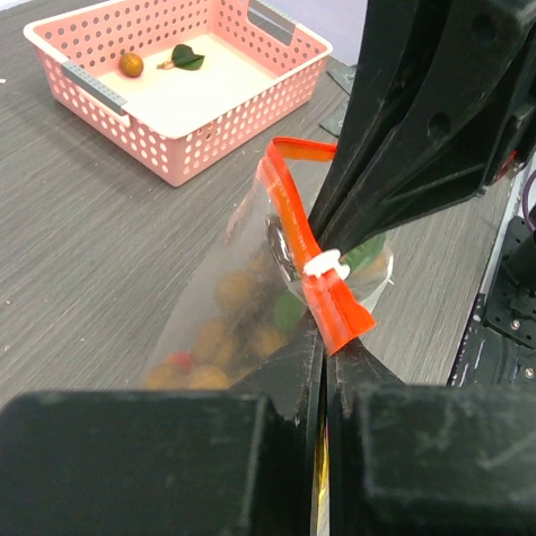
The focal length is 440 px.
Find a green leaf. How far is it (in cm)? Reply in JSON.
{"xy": [185, 59], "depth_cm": 59.8}
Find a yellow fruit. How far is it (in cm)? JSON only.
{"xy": [130, 62], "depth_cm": 54.4}
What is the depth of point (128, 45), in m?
0.55
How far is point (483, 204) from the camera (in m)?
0.62
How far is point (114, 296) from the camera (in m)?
0.40
